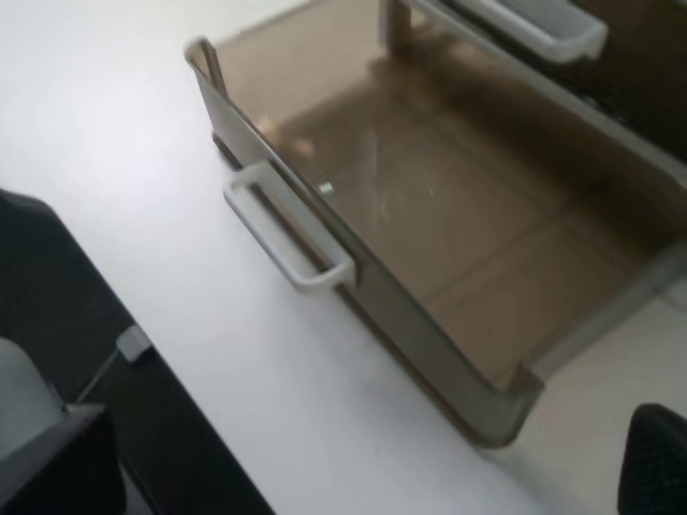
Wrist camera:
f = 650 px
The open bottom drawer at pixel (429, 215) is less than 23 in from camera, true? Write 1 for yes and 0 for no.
1
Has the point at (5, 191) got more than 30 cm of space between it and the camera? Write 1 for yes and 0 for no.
1
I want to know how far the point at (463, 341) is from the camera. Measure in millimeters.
Approximately 400 mm.
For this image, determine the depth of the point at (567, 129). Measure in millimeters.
Looks like 493 mm.
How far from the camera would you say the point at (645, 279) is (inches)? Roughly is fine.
It's roughly 14 in from the lens.
